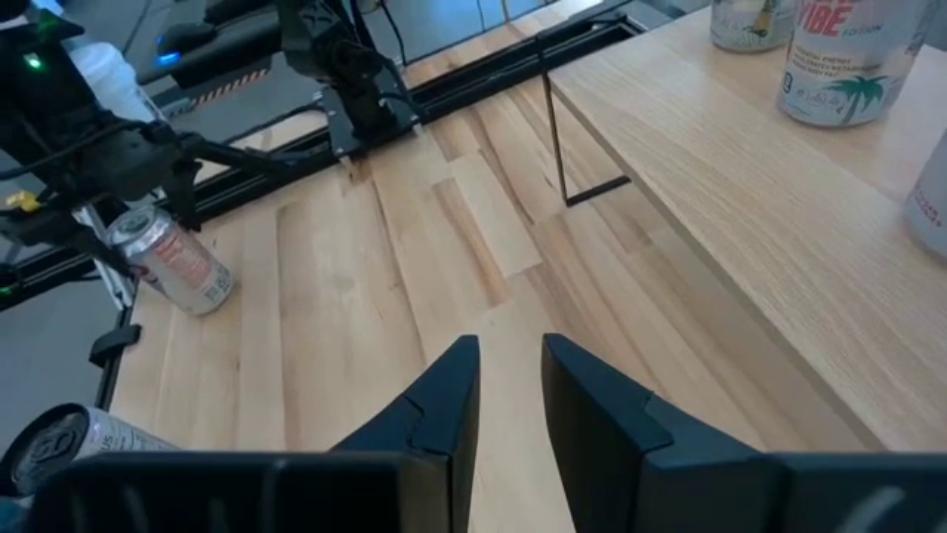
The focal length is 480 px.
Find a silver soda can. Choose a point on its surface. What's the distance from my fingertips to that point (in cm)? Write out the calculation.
Where the fingertips would meet: pixel (517, 351), depth ~ 10.9 cm
Silver soda can: pixel (172, 261), depth ~ 49.0 cm
Forward = object depth - fingertip depth = 49.0 - 10.9 = 38.1 cm
Right of the fingertips ~ -31.6 cm
Down from the fingertips ~ -2.7 cm
Straight-line distance = sqrt(forward**2 + right**2 + down**2) = sqrt(38.1**2 + (-31.6)**2 + (-2.7)**2) = 49.6 cm
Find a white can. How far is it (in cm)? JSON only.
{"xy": [855, 45], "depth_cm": 23.5}
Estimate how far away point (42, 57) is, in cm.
37.4
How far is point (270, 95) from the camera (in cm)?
285.6
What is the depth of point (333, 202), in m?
0.613
